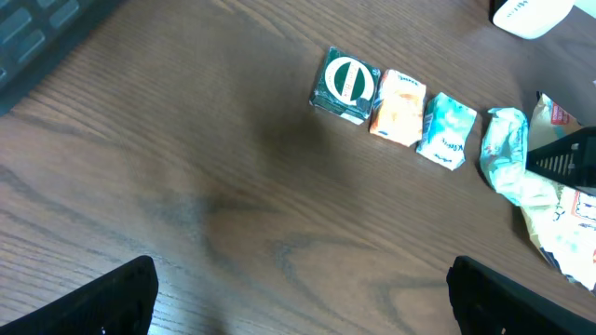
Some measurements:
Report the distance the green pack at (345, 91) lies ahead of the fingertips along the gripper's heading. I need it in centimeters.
about 24.1 centimeters
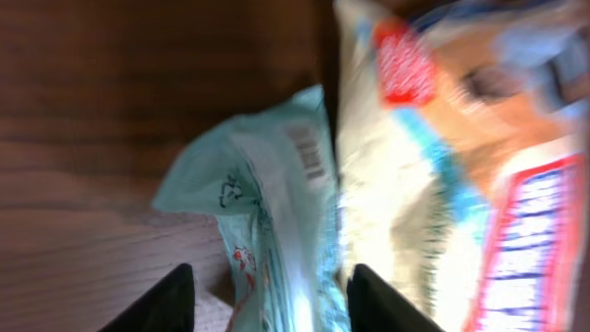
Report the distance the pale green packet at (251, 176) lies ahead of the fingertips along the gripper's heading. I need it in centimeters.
about 2.5 centimeters
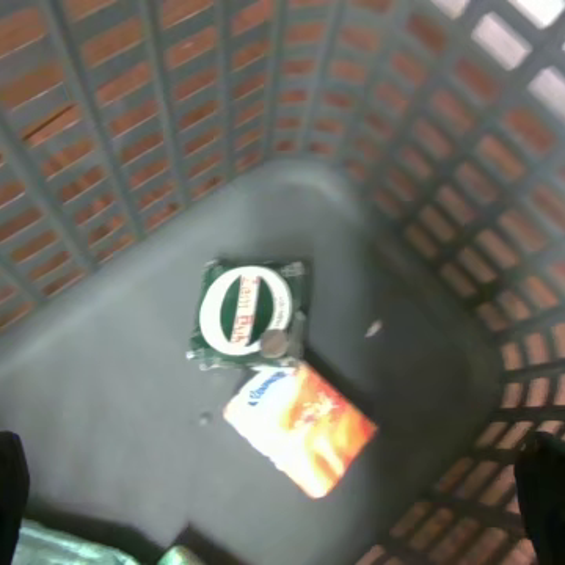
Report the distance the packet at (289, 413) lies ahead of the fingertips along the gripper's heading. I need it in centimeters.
about 15.6 centimeters
